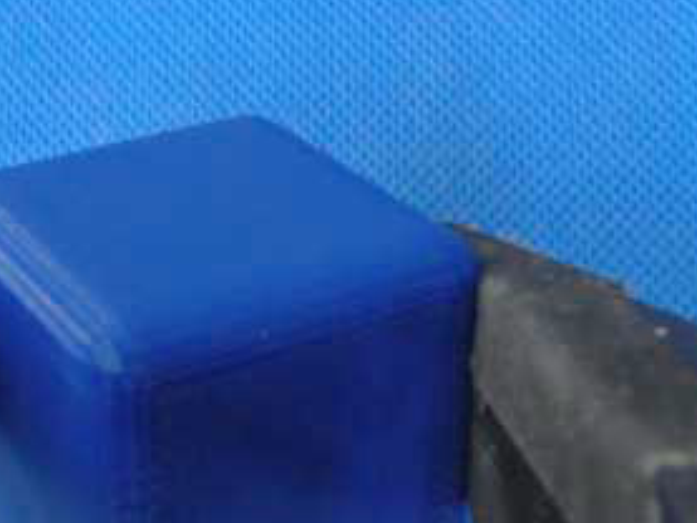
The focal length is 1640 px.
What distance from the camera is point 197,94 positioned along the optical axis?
20.4 centimetres

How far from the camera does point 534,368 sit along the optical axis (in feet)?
0.412

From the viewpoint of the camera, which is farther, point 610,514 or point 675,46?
point 675,46

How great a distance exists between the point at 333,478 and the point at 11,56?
3.55 inches

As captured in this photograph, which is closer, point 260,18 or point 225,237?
point 225,237

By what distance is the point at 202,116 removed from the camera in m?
0.203

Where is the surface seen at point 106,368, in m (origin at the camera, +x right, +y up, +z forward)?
(-0.018, -0.008, 0.120)

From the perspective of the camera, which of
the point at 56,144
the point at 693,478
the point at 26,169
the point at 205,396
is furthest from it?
the point at 56,144

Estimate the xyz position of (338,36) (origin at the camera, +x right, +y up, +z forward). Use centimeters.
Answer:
(-0.1, 2.8, 20.6)

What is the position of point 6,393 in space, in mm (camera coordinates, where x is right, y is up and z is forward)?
(-29, -11, 137)

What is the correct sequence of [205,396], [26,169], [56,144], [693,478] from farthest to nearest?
[56,144] → [26,169] → [205,396] → [693,478]

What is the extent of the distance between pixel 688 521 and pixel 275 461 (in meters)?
0.045

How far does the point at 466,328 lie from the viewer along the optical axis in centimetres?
13.7

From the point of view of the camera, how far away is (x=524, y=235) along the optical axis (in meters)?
0.198

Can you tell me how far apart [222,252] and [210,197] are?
11mm

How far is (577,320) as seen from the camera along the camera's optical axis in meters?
0.128

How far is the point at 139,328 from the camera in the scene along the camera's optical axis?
0.122 metres

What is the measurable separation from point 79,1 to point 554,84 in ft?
0.199

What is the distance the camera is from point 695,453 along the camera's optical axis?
0.325ft

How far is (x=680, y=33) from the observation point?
0.205 meters

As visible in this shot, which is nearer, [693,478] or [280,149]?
[693,478]

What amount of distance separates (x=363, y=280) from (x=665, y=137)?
0.263 ft
